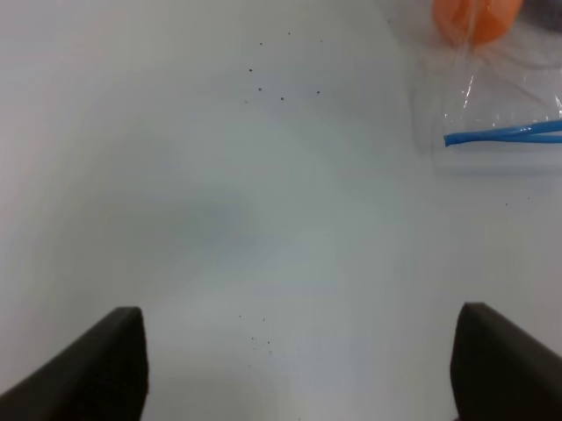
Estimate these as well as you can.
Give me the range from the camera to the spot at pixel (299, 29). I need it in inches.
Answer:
20.6
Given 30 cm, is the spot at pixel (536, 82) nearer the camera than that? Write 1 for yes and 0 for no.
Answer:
0
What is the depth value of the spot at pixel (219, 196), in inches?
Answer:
16.5
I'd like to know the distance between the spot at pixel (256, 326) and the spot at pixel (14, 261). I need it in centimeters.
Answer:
18.1
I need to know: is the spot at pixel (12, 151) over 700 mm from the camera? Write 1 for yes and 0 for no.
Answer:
0
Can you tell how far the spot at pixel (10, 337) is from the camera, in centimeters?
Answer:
35.6
